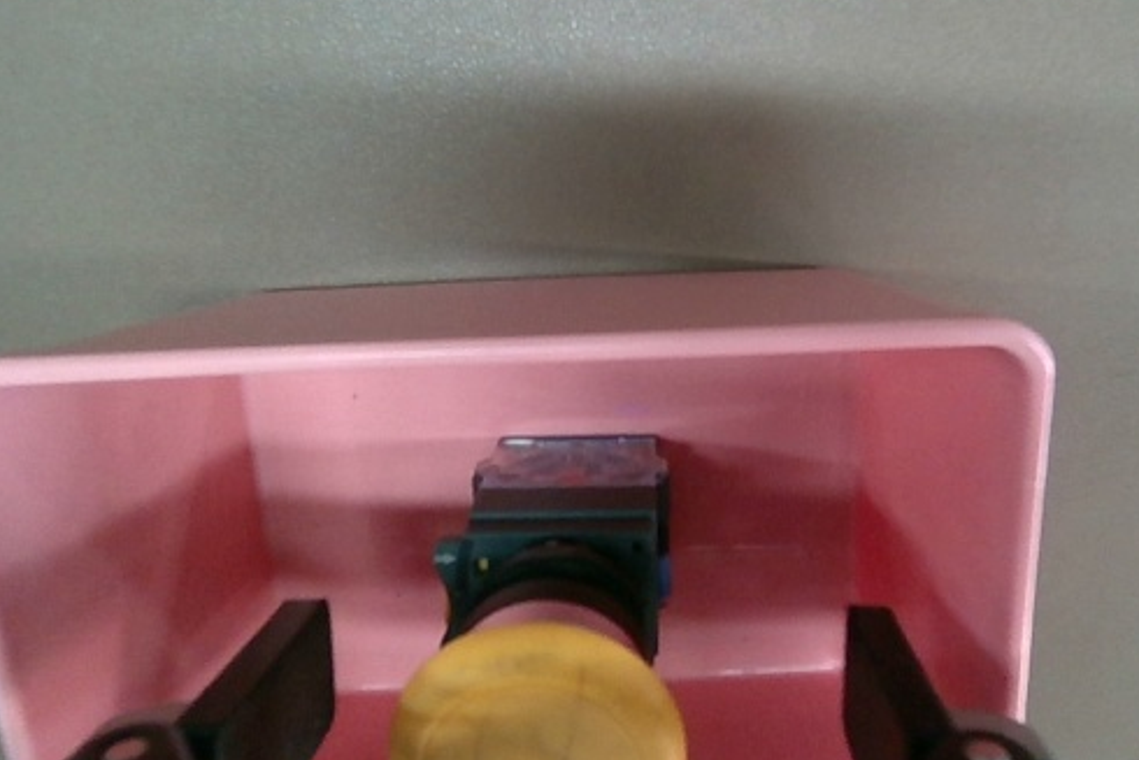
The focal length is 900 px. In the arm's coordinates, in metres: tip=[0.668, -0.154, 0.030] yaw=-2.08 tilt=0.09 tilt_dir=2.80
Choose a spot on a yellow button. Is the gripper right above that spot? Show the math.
Yellow button: pixel (540, 742)
Where the gripper would land: (597, 630)
Error right in the image ≈ -0.005 m
Error up in the image ≈ 0.017 m (measured in the arm's xy plane; from this camera angle, the point appears below the landing spot)
Image right, in the arm's axes = (cos(yaw), sin(yaw)) = (cos(-2.08), sin(-2.08)) = (-0.487, -0.873)
Image up, in the arm's axes = (-sin(yaw), cos(yaw)) = (0.873, -0.487)
Move = error right * image right + error up * image up = -0.005 * (-0.487, -0.873) + 0.017 * (0.873, -0.487) = (0.017, -0.004) m
New position = tip + move = (0.668, -0.154) + (0.017, -0.004) = (0.685, -0.158) m
Length of the move = sqrt(0.017^2 + (-0.004)^2) = 0.017 m
Lined up (within 0.02 m)? 0.017 < 0.02, so yes
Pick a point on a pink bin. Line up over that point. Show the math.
Pink bin: pixel (954, 440)
Where the gripper would land: (597, 630)
Error right in the image ≈ 0.058 m
Error up in the image ≈ 0.040 m
Image right, in the arm's axes = (cos(yaw), sin(yaw)) = (cos(-2.08), sin(-2.08)) = (-0.487, -0.873)
Image up, in the arm's axes = (-sin(yaw), cos(yaw)) = (0.873, -0.487)
Move = error right * image right + error up * image up = 0.058 * (-0.487, -0.873) + 0.040 * (0.873, -0.487) = (0.007, -0.070) m
New position = tip + move = (0.668, -0.154) + (0.007, -0.070) = (0.675, -0.224) m
Length of the move = sqrt(0.007^2 + (-0.070)^2) = 0.070 m
Lined up before the move (within 0.02 m)? 0.070 >= 0.02, so no
